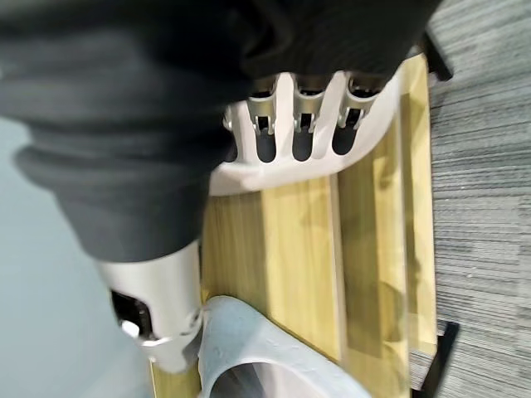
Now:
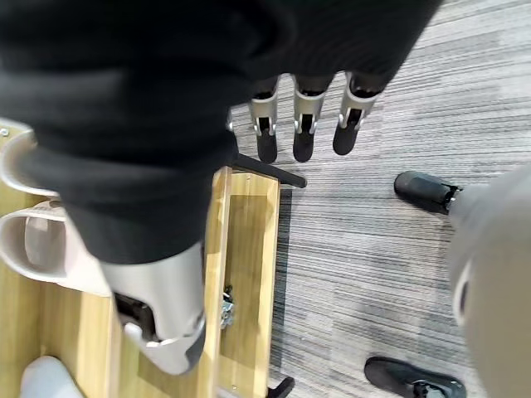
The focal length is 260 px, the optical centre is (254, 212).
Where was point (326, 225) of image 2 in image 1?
[496, 121]
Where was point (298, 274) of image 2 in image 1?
[452, 198]
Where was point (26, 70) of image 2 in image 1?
on the gripper
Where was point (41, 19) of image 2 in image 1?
on the gripper
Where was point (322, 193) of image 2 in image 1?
[483, 81]
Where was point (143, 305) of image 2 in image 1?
on the gripper
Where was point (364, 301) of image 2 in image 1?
out of view
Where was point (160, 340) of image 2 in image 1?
on the gripper
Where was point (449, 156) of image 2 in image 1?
out of view
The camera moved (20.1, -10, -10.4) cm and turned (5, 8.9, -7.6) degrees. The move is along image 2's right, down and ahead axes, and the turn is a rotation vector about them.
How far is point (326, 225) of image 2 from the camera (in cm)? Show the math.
Match in image 1: (496, 121)
Lens distortion: small
Without the rotation = (496, 121) rotated by (-5, -8.9, 7.6) degrees = (433, 180)
Disparity in x = 433 - 326 = 107 px
Pixels from centre = 433 - 254 = 179 px
Depth = (focal length * move right - pixels from centre * move ahead) / disparity = (260 * 20.1 - 179 * (-10.4)) / 107 = (5226 - (-1861.6)) / 107 = 7087.6 / 107 = 66.2 cm
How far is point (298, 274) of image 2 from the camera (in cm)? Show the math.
Match in image 1: (452, 198)
Lens distortion: small
Without the rotation = (452, 198) rotated by (-5, -8.9, 7.6) degrees = (394, 242)
Disparity in x = 394 - 298 = 96 px
Pixels from centre = 394 - 254 = 140 px
Depth = (focal length * move right - pixels from centre * move ahead) / disparity = (260 * 20.1 - 140 * (-10.4)) / 96 = (5226 - (-1456)) / 96 = 6682 / 96 = 69.6 cm
